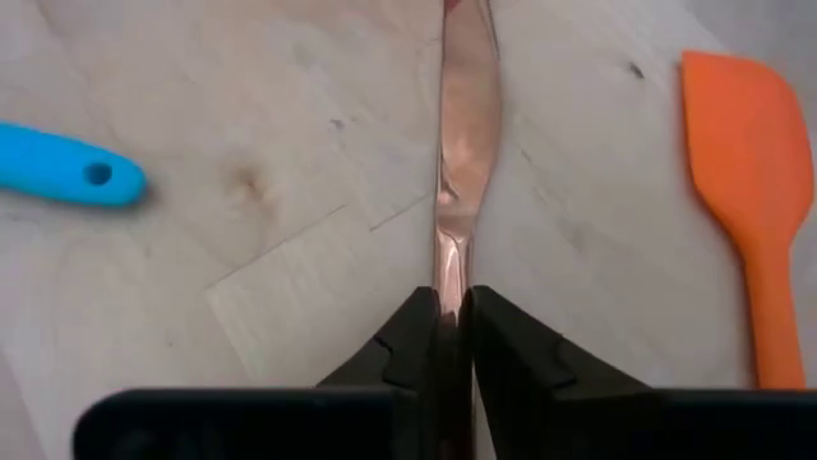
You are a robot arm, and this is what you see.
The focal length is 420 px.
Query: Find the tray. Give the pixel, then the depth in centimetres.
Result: I'd need a view that shows the tray, and this one doesn't.
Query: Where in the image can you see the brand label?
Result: I don't see the brand label anywhere in the frame.
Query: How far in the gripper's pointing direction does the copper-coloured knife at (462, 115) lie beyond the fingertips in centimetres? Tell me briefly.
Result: 3.4 centimetres.
